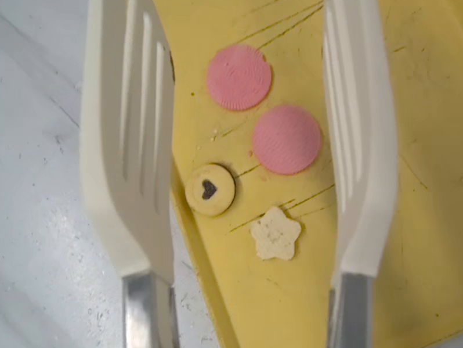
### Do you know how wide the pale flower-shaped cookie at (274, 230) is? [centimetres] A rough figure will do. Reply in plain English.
A gripper closing on the pale flower-shaped cookie at (274, 230) needs an opening of about 3 centimetres.

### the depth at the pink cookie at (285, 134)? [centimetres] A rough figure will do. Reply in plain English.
The distance between the lens and the pink cookie at (285, 134) is 25 centimetres.

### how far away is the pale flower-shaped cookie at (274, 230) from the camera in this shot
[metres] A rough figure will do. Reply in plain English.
The pale flower-shaped cookie at (274, 230) is at a depth of 0.23 metres.

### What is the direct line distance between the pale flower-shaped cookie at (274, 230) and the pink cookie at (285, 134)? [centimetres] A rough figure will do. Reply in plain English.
The Euclidean distance from the pale flower-shaped cookie at (274, 230) to the pink cookie at (285, 134) measures 6 centimetres.

